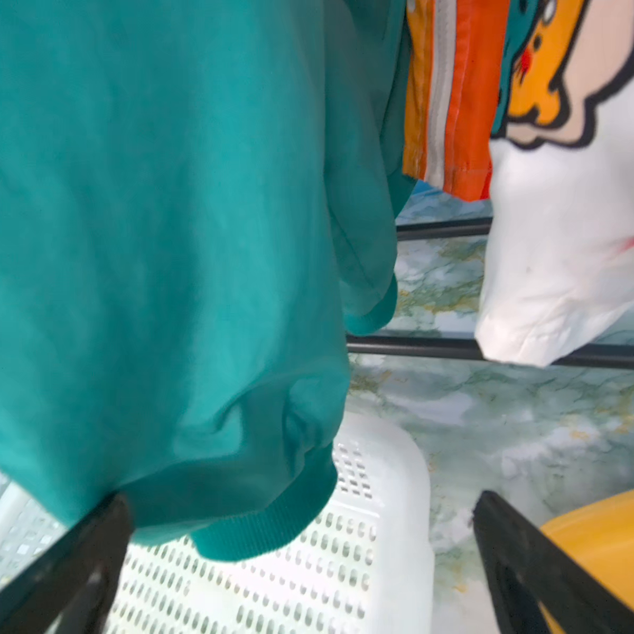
Input: Would the teal jacket at [84, 199] be cut away before the middle if you cropped the photo bit by bit from its right side?
Output: no
Input: To lose sight of the teal jacket at [84, 199] as quickly as possible by panning, which way should the camera go, left or right?
Output: right
